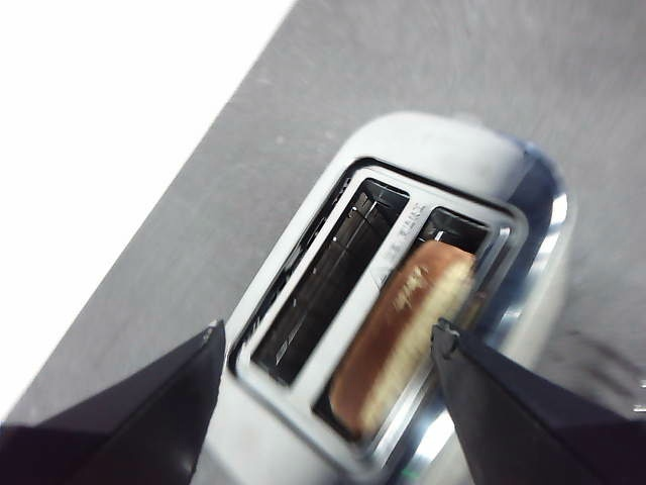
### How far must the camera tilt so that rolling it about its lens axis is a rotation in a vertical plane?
57°.

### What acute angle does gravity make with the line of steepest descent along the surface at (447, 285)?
14°.

